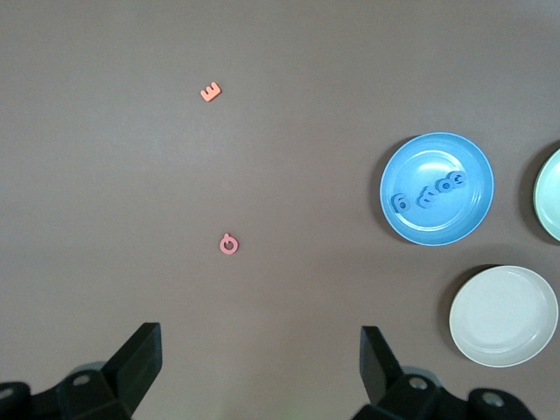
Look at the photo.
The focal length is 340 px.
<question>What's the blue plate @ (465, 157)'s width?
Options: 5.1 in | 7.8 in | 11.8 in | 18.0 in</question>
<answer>7.8 in</answer>
